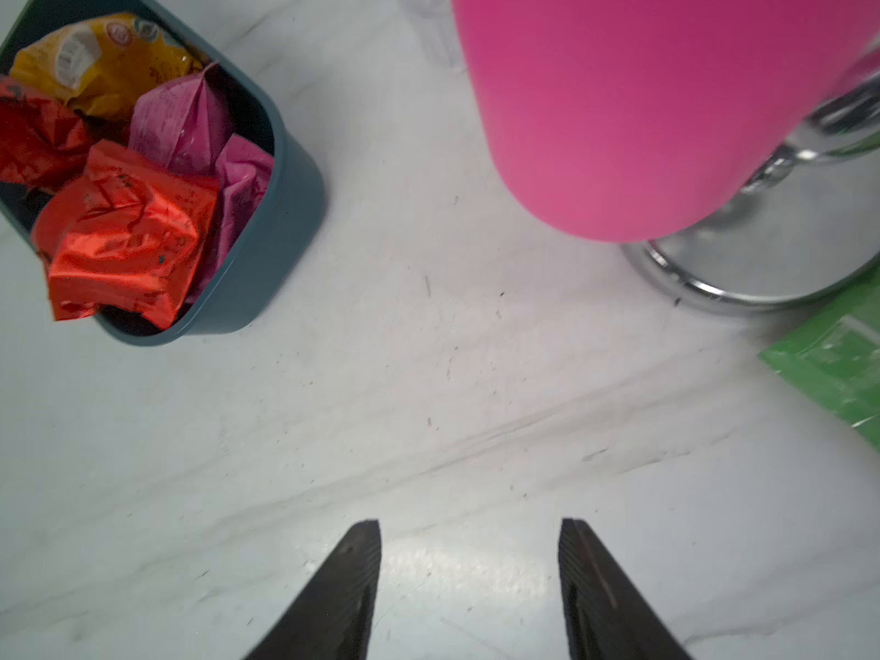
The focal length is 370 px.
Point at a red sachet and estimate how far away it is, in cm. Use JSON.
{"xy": [122, 227], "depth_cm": 20.3}
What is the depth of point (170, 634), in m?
0.264
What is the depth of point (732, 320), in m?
0.218
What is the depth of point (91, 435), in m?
0.290
